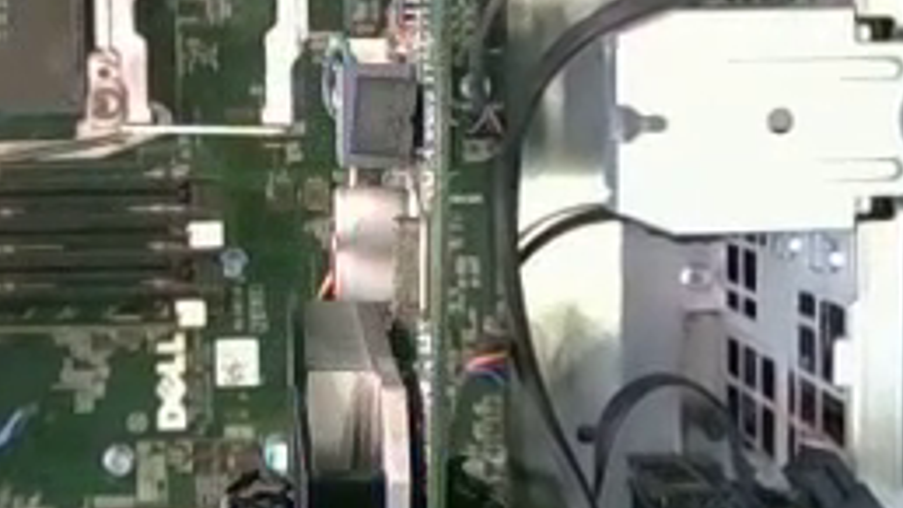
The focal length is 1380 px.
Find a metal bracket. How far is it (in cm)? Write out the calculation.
Pixel: (785, 120)
Edges: (810, 8), (810, 229)
Size in the image = 229 - 8 = 221 px
Real size ~ 4.8 cm
Distance = focal length * real size / size in the image = 1380 * 4.8 / 221 = 30.0 cm
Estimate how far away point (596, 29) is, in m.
0.31
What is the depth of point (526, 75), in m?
0.38
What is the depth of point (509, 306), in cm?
37.4
